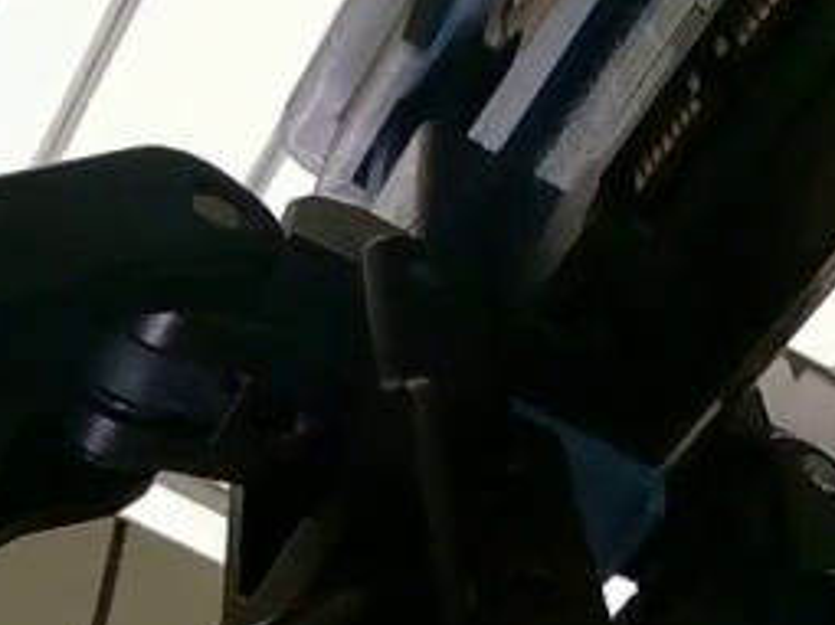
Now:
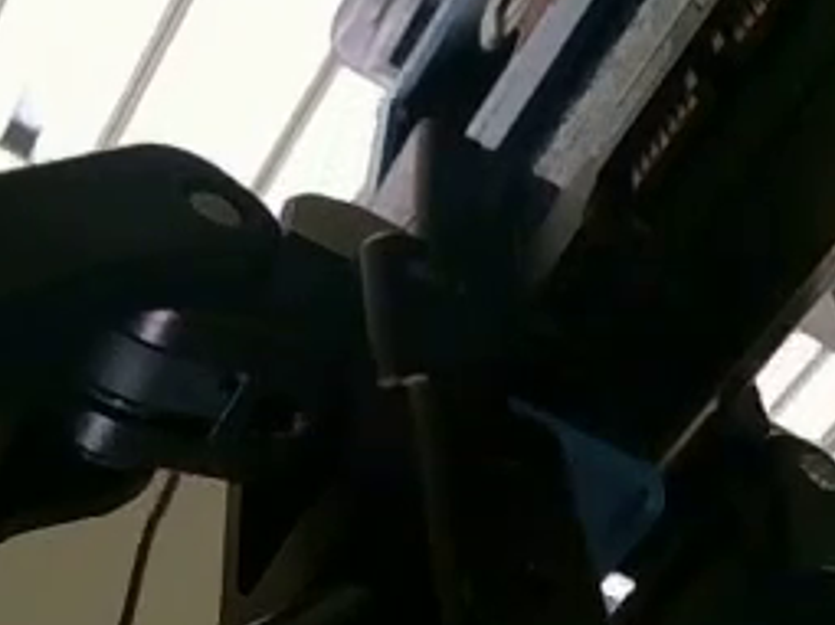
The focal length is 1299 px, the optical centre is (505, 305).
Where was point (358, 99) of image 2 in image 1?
hidden
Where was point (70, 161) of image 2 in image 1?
on the gripper
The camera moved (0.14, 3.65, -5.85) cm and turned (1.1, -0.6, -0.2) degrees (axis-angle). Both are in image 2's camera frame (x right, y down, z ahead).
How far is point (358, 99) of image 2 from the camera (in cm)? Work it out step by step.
Same point in image 1: hidden, so can't triangulate
Depth by eye ≈ 33.3 cm
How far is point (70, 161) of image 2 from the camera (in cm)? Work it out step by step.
Same point in image 1: it moves with the camera, so can't triangulate
Depth by eye ≈ 10.5 cm
